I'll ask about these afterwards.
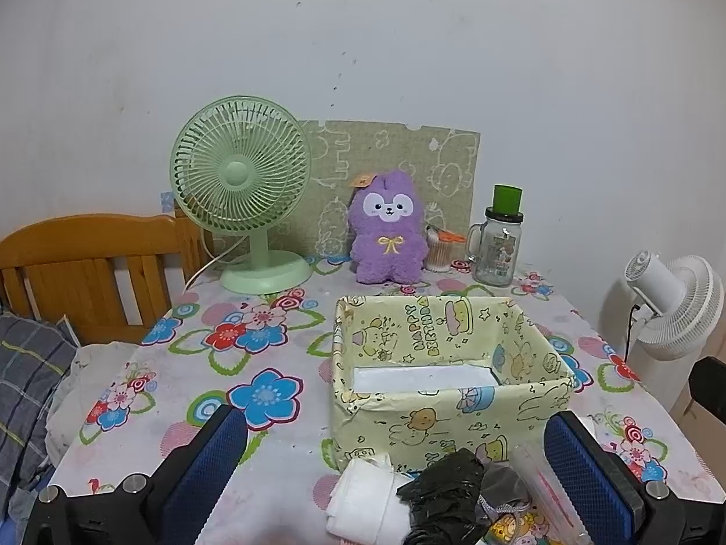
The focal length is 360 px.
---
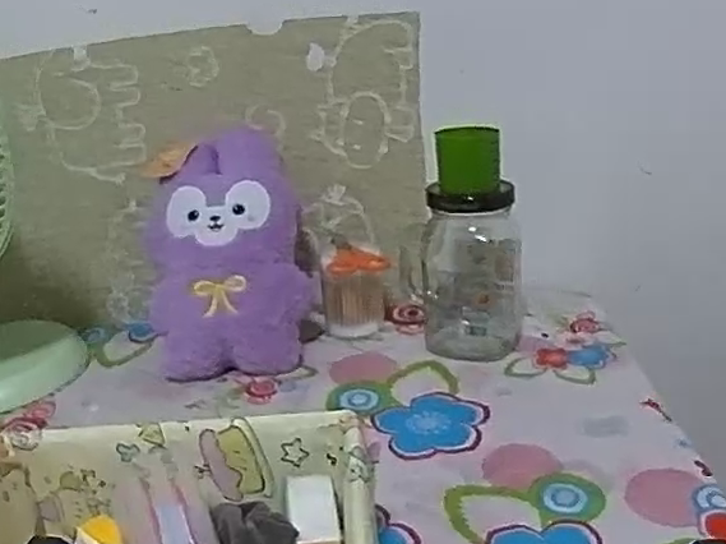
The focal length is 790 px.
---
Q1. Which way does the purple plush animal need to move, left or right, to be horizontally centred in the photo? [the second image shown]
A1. Right.

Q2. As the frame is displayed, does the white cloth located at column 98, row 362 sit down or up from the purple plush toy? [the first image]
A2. Down.

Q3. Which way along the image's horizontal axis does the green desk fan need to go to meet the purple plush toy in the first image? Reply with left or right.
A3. Right.

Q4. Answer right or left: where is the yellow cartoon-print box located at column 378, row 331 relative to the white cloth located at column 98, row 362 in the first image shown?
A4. Right.

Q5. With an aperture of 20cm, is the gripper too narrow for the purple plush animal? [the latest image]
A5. No.

